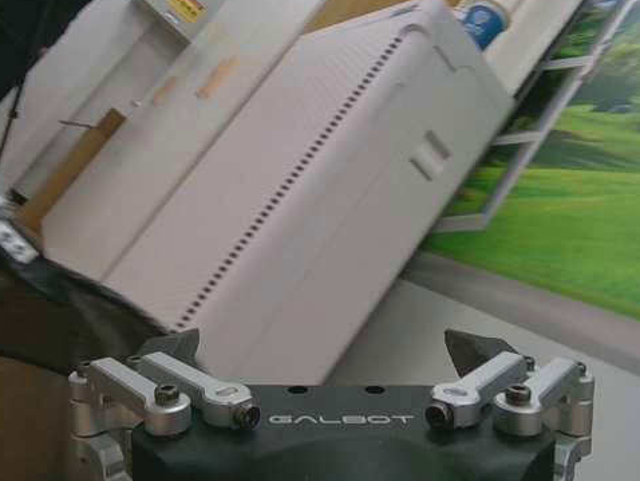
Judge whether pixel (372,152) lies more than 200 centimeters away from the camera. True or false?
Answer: False
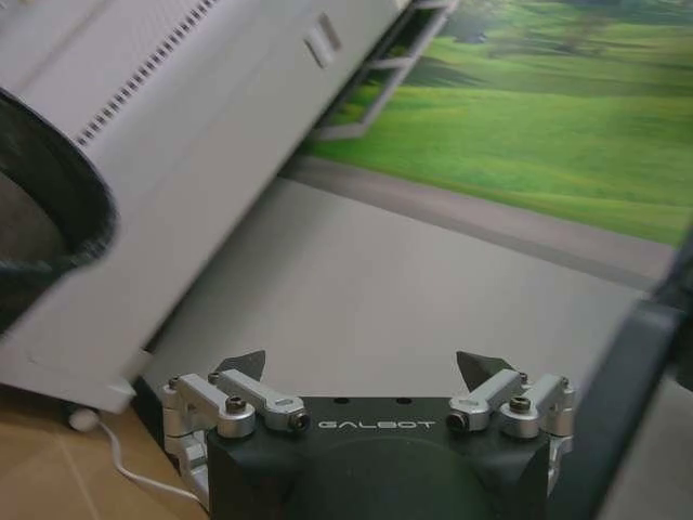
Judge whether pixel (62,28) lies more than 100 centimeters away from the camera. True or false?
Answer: False
